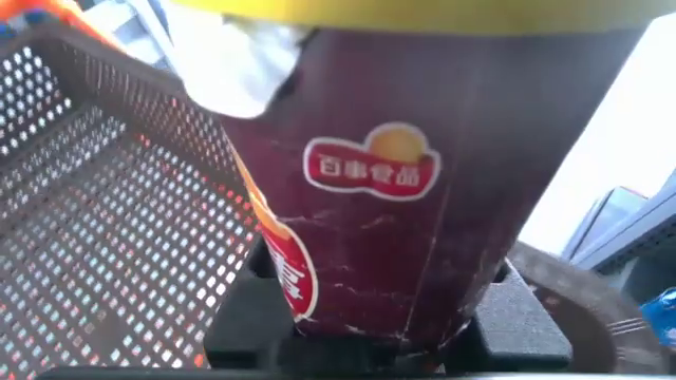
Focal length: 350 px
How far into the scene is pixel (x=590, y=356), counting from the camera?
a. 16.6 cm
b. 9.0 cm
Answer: a.
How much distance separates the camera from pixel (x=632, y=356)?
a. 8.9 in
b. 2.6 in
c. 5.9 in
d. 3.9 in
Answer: c.
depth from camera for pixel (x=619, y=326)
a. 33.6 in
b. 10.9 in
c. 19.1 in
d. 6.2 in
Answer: d.
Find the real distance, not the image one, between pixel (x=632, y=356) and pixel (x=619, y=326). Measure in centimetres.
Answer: 1.2 cm.
